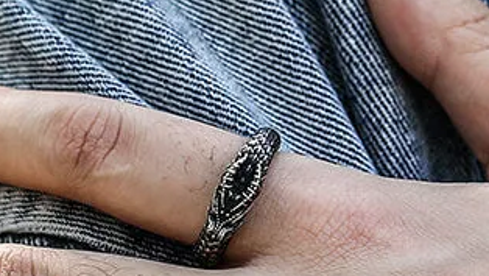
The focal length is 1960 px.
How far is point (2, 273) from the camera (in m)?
0.314
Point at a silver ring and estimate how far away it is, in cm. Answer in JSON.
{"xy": [235, 195], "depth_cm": 31.5}
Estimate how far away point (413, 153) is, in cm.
34.0
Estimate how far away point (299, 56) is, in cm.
33.0
